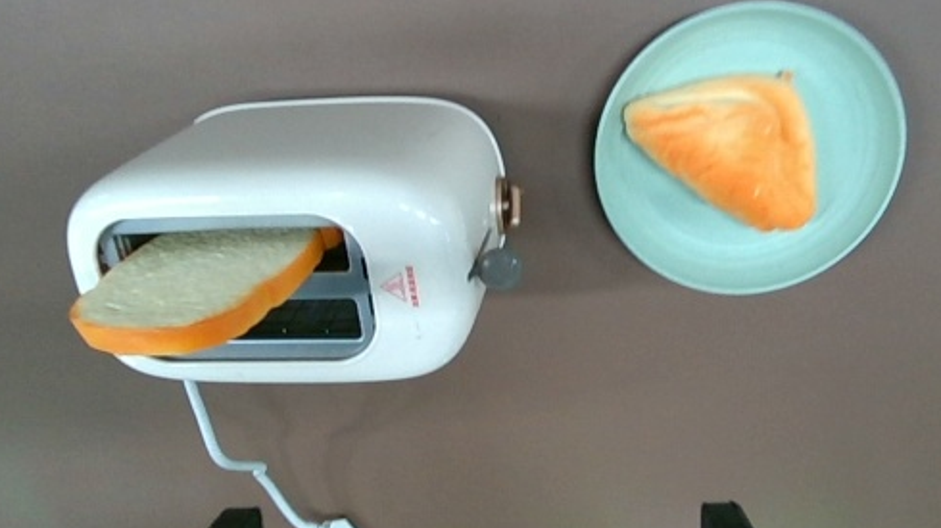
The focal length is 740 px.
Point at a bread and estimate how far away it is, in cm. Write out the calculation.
Position in the image: (202, 290)
Edge pixels: (78, 299), (301, 287)
Apparent span = √((301 − 78)² + (299 − 287)²) = 223 px
Actual span ≈ 10.9 cm
Distance from the camera = focal length × actual span ÷ apparent span = 740 × 10.9 ÷ 223 = 36.2 cm
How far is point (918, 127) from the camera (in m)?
0.495
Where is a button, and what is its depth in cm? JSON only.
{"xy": [498, 269], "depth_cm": 40.2}
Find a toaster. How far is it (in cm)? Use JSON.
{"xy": [296, 194], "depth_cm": 37.6}
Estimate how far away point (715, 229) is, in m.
0.530
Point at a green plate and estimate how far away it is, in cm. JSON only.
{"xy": [855, 194], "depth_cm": 50.7}
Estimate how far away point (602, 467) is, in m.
0.635
